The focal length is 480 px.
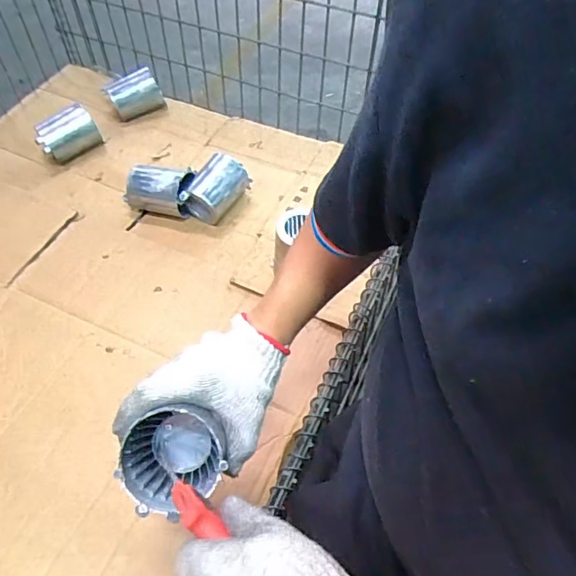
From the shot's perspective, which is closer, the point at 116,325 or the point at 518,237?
the point at 518,237

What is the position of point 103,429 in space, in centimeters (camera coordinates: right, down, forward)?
(-26.7, 20.5, 69.3)

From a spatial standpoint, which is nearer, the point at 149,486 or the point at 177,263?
the point at 149,486

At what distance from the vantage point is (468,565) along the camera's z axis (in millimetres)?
249

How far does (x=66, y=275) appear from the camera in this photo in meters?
0.86

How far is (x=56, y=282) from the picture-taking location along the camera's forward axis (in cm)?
85.6

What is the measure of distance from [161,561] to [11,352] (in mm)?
415

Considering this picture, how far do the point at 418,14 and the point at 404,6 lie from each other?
1.2cm

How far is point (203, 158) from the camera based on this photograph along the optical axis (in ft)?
3.49

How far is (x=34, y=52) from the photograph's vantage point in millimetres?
1193

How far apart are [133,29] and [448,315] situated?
114.9cm

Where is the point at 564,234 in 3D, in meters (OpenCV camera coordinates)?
(0.113, -0.022, 0.195)

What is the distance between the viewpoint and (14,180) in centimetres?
102.6

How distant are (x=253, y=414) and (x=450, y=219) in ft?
0.95

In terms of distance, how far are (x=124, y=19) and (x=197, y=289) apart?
71.2 cm

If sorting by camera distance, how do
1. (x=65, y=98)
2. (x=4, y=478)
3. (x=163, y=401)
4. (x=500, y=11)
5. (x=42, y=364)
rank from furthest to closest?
(x=65, y=98) → (x=42, y=364) → (x=4, y=478) → (x=163, y=401) → (x=500, y=11)

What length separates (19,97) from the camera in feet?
3.90

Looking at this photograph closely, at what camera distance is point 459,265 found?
24.5cm

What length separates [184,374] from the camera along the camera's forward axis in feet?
1.49

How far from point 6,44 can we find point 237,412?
1.14m

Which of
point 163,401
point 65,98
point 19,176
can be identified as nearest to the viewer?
point 163,401

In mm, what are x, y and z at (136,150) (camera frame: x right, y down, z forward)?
(-342, -310, 1079)

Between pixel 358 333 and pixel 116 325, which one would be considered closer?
pixel 358 333
